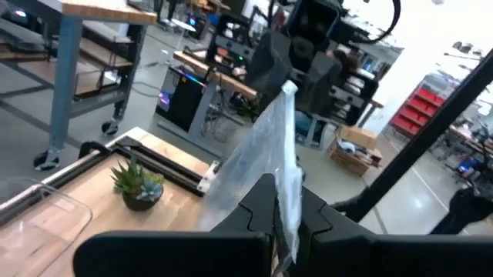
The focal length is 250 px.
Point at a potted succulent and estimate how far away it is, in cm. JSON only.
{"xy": [137, 181], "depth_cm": 58.6}
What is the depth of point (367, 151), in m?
3.504
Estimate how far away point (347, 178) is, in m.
3.219
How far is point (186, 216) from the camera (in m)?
0.700
